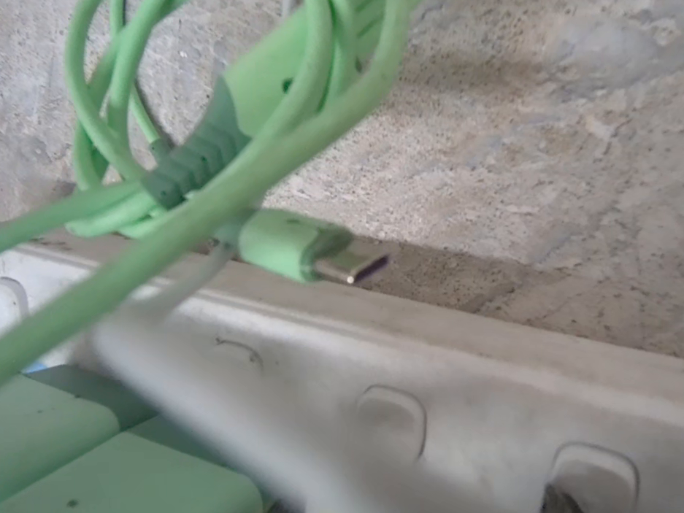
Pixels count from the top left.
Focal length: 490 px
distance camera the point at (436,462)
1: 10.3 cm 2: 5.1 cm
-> 1: 10.3 cm
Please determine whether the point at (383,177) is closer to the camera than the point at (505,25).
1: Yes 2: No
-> 2: No
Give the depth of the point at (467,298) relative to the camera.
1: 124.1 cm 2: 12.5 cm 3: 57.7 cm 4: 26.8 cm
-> 2: 12.5 cm
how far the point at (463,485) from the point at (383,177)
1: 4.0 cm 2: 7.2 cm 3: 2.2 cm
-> 2: 7.2 cm
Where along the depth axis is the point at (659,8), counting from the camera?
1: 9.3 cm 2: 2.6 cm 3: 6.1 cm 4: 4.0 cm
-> 1: 9.3 cm
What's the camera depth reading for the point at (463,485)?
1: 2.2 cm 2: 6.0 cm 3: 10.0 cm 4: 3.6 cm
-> 3: 10.0 cm
